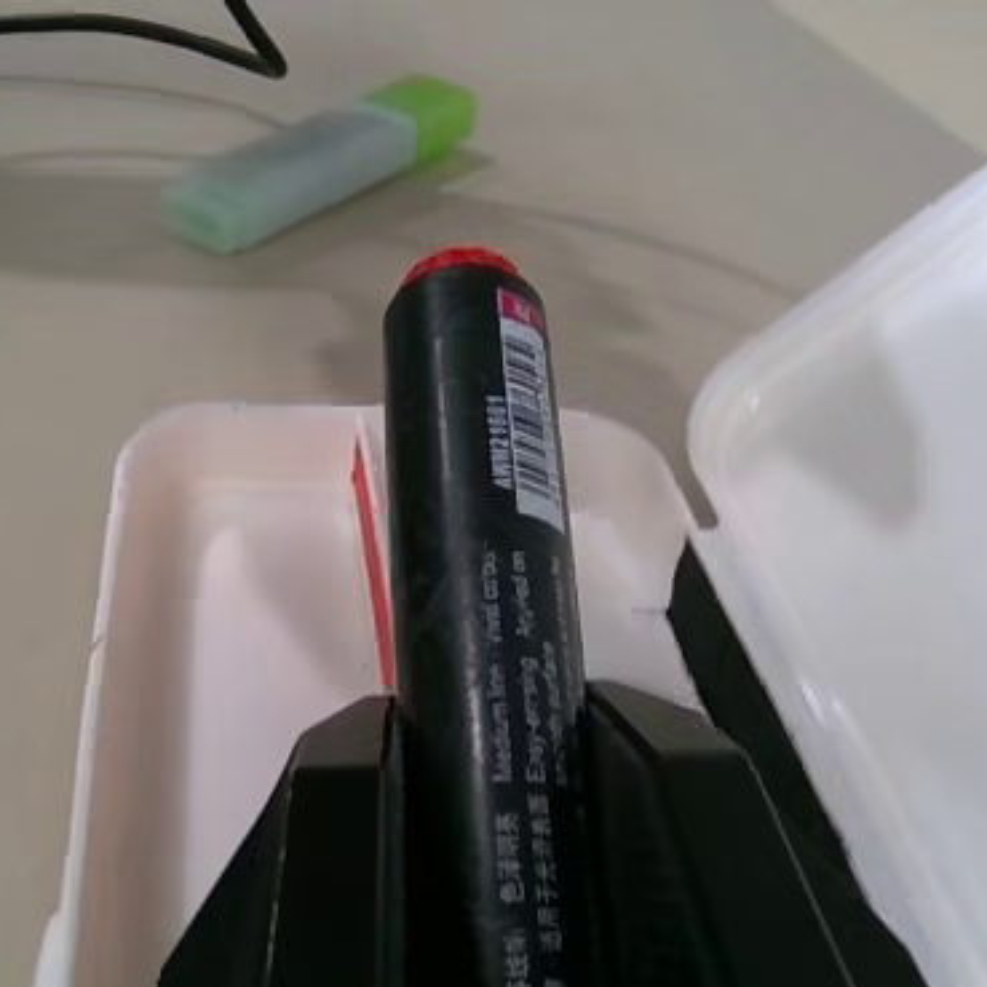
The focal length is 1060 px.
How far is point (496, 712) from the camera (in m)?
0.086
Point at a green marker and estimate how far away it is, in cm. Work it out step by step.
Position in the image: (319, 161)
Edge pixels: (304, 118), (339, 204)
Apparent size = √((339 − 304)² + (204 − 118)²) = 93 px
Actual size ≈ 2.4 cm
Distance from the camera = focal length × actual size / apparent size = 1060 × 2.4 / 93 = 27.4 cm
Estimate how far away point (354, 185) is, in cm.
26.8
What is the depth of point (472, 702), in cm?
8.7
